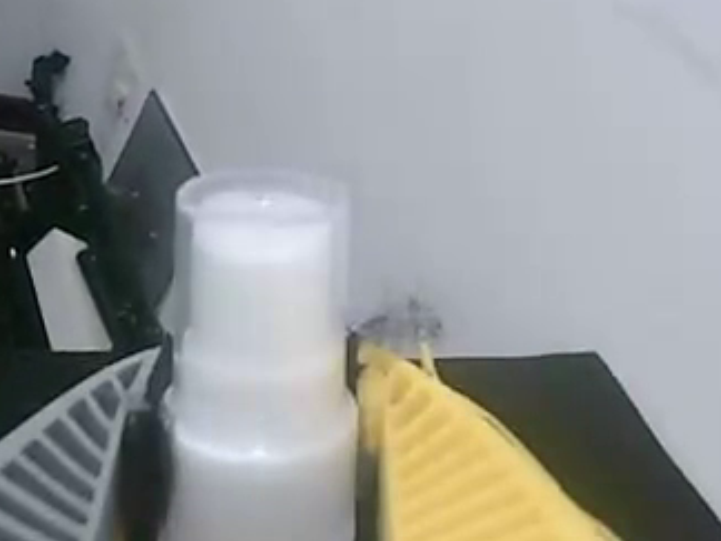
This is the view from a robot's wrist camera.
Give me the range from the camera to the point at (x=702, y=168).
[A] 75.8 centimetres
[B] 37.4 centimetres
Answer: [A]
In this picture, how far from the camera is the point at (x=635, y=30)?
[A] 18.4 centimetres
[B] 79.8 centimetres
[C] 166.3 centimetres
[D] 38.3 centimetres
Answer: [B]
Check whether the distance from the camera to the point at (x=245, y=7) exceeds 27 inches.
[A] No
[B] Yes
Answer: [B]
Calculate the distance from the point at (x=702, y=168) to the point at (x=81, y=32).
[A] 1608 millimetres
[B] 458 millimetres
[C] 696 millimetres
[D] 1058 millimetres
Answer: [D]
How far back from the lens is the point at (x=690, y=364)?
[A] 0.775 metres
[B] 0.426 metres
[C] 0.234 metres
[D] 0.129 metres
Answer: [A]
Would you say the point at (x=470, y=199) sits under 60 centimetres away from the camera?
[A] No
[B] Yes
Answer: [A]
